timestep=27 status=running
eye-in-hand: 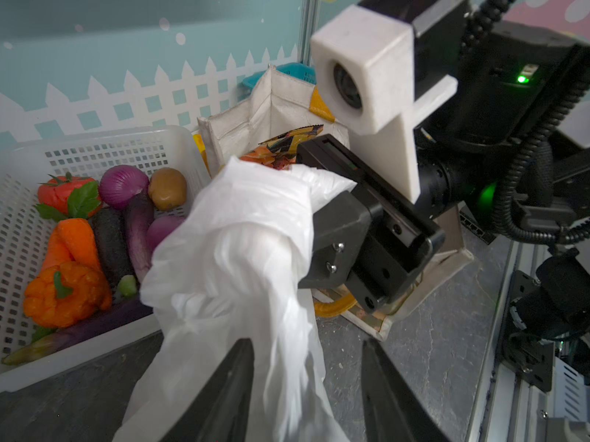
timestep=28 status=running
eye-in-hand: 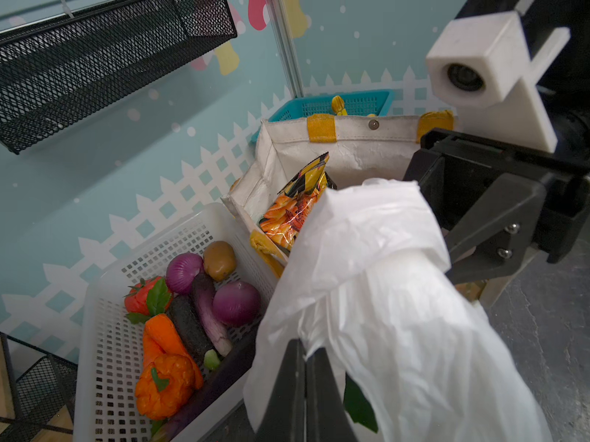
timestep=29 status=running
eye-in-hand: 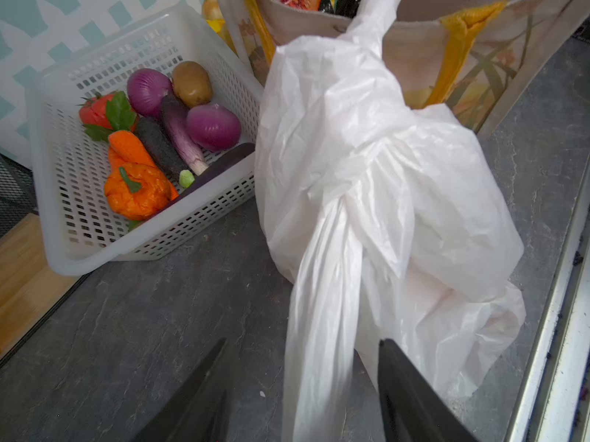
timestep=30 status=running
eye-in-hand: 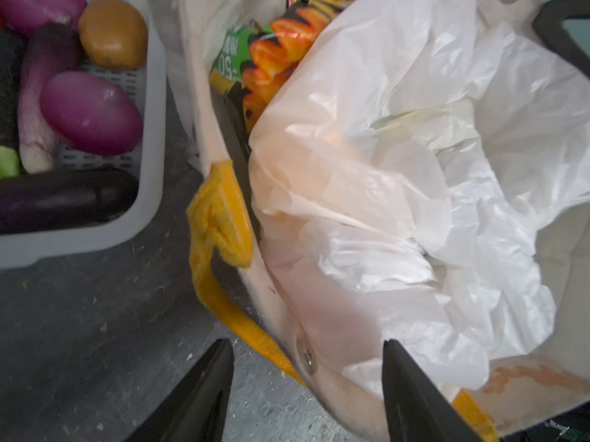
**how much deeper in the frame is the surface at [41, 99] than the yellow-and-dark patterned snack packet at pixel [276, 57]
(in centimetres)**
9.4 cm.

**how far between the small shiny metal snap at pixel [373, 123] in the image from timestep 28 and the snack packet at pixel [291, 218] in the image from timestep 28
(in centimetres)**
approx 16.0 cm

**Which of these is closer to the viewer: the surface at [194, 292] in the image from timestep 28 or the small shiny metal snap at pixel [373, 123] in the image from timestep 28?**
Closer: the small shiny metal snap at pixel [373, 123] in the image from timestep 28

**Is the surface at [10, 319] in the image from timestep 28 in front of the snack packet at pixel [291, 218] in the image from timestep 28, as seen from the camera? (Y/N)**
N

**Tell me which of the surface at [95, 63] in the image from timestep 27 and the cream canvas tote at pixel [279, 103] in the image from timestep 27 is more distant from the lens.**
It would be the surface at [95, 63] in the image from timestep 27.

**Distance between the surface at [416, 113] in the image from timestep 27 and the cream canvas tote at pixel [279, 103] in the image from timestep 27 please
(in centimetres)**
I'd say 29.3 cm.

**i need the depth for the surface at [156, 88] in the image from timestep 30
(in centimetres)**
Looks like 20.2 cm.

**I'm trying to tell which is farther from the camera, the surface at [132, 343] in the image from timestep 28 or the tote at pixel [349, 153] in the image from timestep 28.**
The surface at [132, 343] in the image from timestep 28 is further away.

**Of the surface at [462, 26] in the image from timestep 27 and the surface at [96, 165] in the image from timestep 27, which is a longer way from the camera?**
The surface at [96, 165] in the image from timestep 27 is the farther one.

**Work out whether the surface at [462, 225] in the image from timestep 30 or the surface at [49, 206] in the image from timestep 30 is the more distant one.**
The surface at [49, 206] in the image from timestep 30, by depth.

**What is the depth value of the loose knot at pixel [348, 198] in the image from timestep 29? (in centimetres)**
The loose knot at pixel [348, 198] in the image from timestep 29 sits about 10.0 cm away.

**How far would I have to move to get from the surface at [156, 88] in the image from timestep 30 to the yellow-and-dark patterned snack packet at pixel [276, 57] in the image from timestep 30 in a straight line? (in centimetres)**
About 12.6 cm.

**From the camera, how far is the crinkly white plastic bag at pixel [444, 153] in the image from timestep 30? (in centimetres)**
Approximately 14.4 cm.

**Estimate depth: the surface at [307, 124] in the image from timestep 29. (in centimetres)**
That's 11.1 cm.

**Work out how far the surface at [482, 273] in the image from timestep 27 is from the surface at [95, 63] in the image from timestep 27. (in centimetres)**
~79.4 cm

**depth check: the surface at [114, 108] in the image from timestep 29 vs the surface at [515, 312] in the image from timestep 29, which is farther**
The surface at [114, 108] in the image from timestep 29.

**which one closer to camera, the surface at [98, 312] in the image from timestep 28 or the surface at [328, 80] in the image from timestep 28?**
The surface at [98, 312] in the image from timestep 28 is closer to the camera.

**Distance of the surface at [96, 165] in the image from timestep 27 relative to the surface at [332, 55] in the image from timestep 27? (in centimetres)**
50.7 cm or so.

